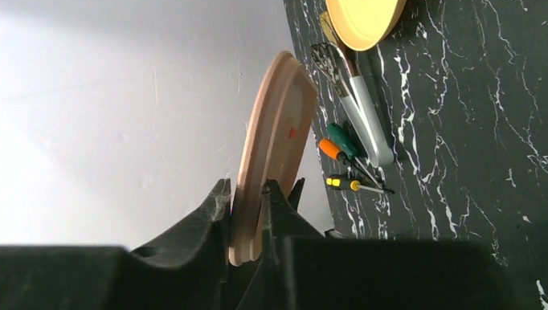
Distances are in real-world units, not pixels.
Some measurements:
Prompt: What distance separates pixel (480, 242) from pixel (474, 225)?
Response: 0.7 in

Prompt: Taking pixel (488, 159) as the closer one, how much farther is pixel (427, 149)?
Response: 3.3 in

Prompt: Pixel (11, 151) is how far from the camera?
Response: 28.1 in

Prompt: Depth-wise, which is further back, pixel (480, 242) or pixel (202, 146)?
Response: pixel (202, 146)

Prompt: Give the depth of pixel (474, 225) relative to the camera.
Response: 13.9 in

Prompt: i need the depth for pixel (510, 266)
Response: 12.6 in

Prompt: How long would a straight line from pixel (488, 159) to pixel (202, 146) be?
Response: 23.3 in

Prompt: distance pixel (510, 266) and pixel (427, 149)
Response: 5.5 in

